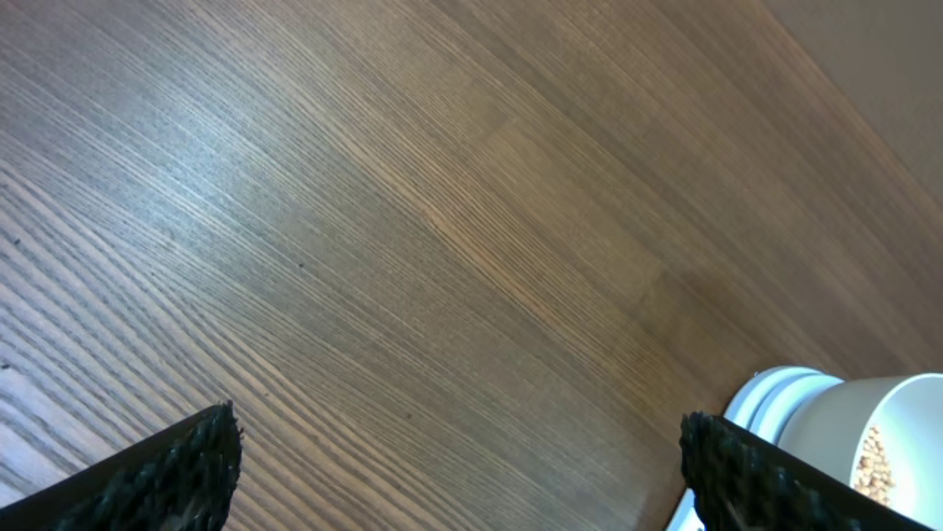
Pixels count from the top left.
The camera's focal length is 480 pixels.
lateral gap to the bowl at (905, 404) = Right 11.9 inches
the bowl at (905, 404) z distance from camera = 13.0 inches
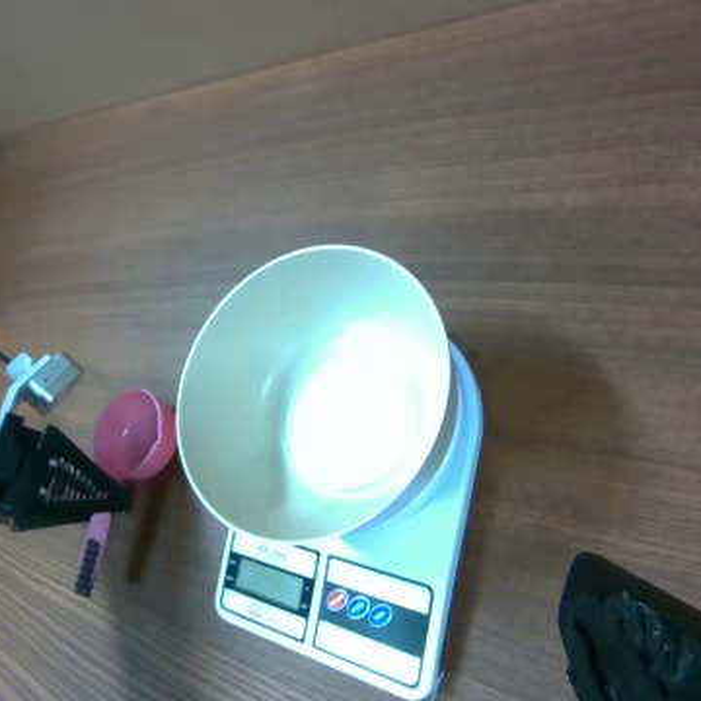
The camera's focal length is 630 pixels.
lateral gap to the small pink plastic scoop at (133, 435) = Left 4.1 inches
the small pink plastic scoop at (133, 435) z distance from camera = 20.3 inches
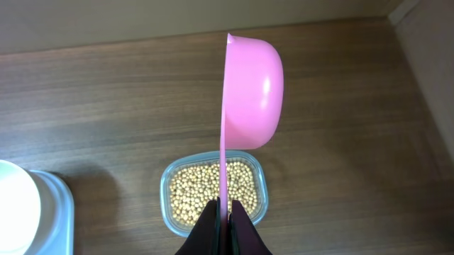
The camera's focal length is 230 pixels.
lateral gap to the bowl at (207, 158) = Left 1.1 inches
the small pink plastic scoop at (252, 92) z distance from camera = 4.4 inches
